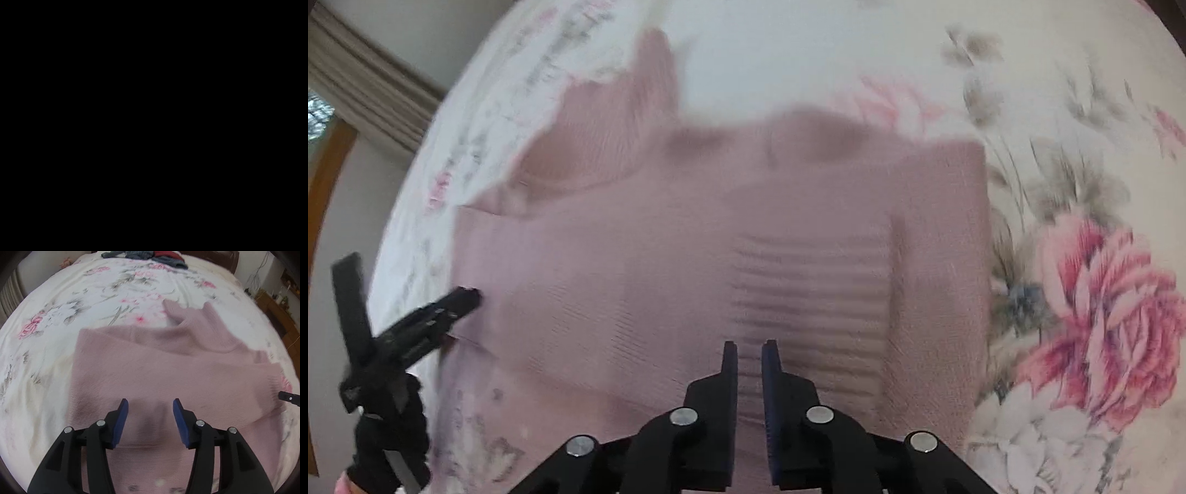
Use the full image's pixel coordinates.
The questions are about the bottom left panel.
(1) Depth-wise, which is further back, the floral bedsheet at (74, 297) or the spot at pixel (85, 338)? Return JSON.
Solution: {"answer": "floral bedsheet at (74, 297)"}
(2) What's the z-distance of the pink knit sweater at (159, 367) from the camera? [meters] Return JSON.
Solution: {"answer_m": 0.160}
(3) Tell me: the spot at pixel (194, 415) or the spot at pixel (228, 336), which is nearer the camera? Return JSON.
Solution: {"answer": "spot at pixel (194, 415)"}
(4) Estimate depth: the spot at pixel (96, 402). [meters] Return JSON.
Solution: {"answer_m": 0.120}
(5) how far away is the spot at pixel (120, 311) from the camera in this shot
[meters] Return JSON.
Solution: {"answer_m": 0.203}
(6) What's the length of the vector from the pink knit sweater at (159, 367) to the floral bedsheet at (74, 297)? [meters] Return JSON.
Solution: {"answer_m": 0.314}
